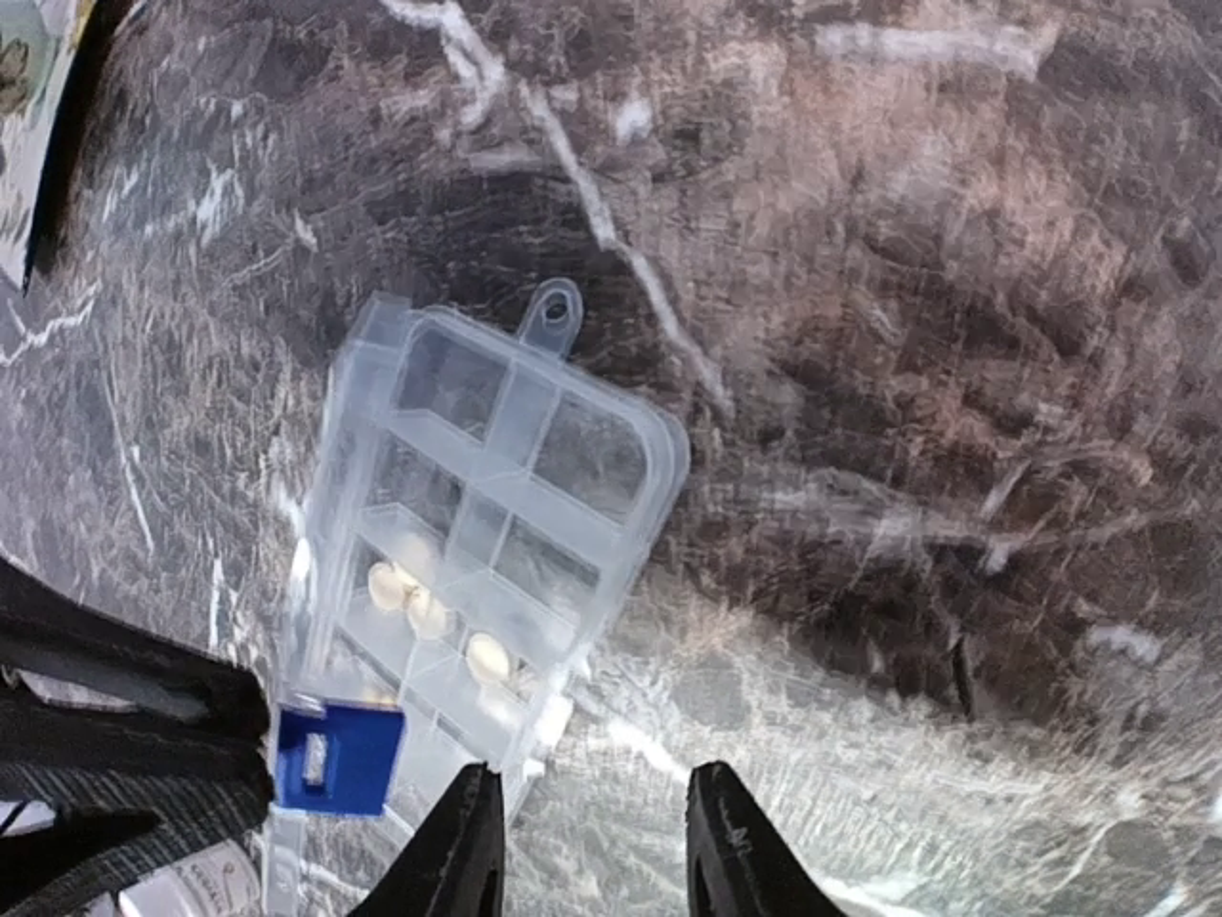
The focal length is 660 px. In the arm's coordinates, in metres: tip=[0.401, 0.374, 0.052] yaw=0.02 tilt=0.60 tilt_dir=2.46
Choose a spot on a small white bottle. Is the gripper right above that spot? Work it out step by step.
Small white bottle: pixel (214, 883)
Going straight down, the gripper lands at: (680, 703)
Error right in the picture ≈ -0.192 m
Error up in the picture ≈ -0.135 m
Picture right, in the arm's axes = (cos(yaw), sin(yaw)) = (cos(0.02), sin(0.02)) = (1.000, 0.020)
Picture up, in the arm's axes = (-sin(yaw), cos(yaw)) = (-0.020, 1.000)
Move = error right × picture right + error up × picture up = -0.192 × (1.000, 0.020) + (-0.135) × (-0.020, 1.000) = (-0.189, -0.139) m
Goal = tip + move = (0.401, 0.374) + (-0.189, -0.139) = (0.212, 0.235) m
Length of the move = √((-0.189)² + (-0.139)²) = 0.235 m
Lined up (within 0.02 m)? 0.235 ≥ 0.02, so no
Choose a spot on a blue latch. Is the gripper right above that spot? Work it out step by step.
Blue latch: pixel (337, 753)
Going straight down, the gripper lands at: (680, 703)
Error right in the picture ≈ -0.033 m
Error up in the picture ≈ 0.008 m (as if seen from straight overhead; perspective puts the point's pixel below the landing spot)
Picture right, in the arm's axes = (cos(yaw), sin(yaw)) = (cos(0.02), sin(0.02)) = (1.000, 0.020)
Picture up, in the arm's axes = (-sin(yaw), cos(yaw)) = (-0.020, 1.000)
Move = error right × picture right + error up × picture up = -0.033 × (1.000, 0.020) + 0.008 × (-0.020, 1.000) = (-0.033, 0.007) m
Goal = tip + move = (0.401, 0.374) + (-0.033, 0.007) = (0.368, 0.381) m
Length of the move = √((-0.033)² + 0.007²) = 0.034 m
Lined up (within 0.02 m)? 0.034 ≥ 0.02, so no
